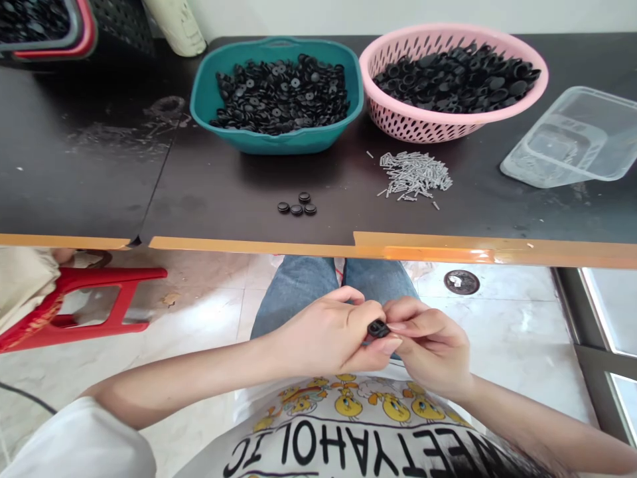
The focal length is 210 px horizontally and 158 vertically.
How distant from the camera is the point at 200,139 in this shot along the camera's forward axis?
0.337 m

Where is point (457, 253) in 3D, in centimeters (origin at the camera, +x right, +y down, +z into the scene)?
(18.1, 2.5, 28.6)

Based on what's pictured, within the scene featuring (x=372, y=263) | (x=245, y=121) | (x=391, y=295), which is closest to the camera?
(x=245, y=121)

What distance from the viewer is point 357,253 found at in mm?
283

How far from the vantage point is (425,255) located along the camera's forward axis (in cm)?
28.3

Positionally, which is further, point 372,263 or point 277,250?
point 372,263

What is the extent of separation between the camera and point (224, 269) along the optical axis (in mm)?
1024

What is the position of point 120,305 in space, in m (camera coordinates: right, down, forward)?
(-0.805, 0.359, 0.804)

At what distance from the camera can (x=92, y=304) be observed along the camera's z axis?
999 mm

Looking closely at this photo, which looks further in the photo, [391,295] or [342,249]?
[391,295]

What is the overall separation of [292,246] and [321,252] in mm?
40

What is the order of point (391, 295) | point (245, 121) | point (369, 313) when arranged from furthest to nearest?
point (391, 295) > point (245, 121) > point (369, 313)

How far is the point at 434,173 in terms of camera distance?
316 millimetres

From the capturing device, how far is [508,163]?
32.4 cm

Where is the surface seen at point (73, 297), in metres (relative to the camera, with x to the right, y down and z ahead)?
(-1.240, 0.392, 0.990)

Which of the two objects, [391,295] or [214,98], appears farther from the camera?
[391,295]

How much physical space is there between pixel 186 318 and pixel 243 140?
1.102 metres

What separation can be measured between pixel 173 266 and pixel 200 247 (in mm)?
964

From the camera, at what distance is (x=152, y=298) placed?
3.232 ft

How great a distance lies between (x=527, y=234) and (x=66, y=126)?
2.508ft

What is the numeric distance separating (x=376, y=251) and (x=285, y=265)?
0.263 m

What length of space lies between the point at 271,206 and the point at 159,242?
17.0 cm

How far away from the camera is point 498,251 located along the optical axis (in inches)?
11.44
